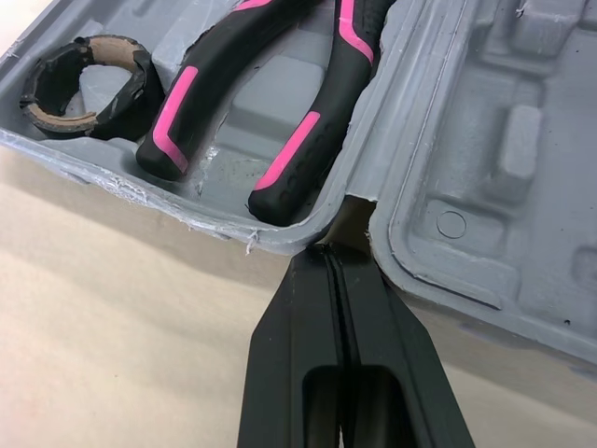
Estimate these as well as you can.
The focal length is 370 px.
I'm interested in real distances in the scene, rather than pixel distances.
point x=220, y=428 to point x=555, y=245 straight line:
4 inches
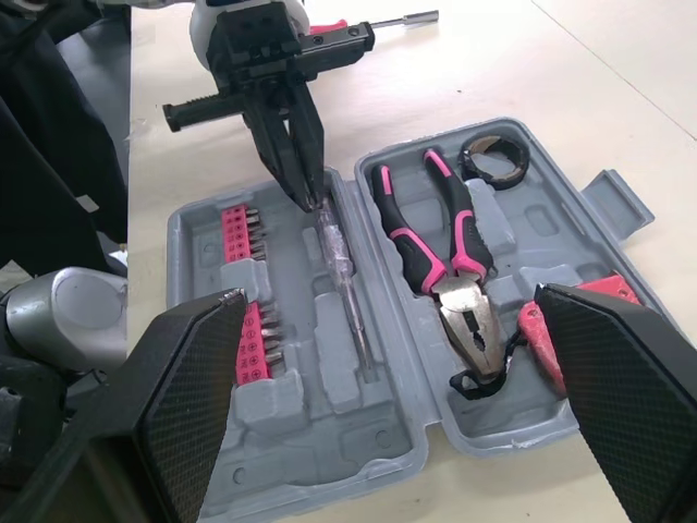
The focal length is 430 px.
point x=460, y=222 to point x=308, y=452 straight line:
6 inches
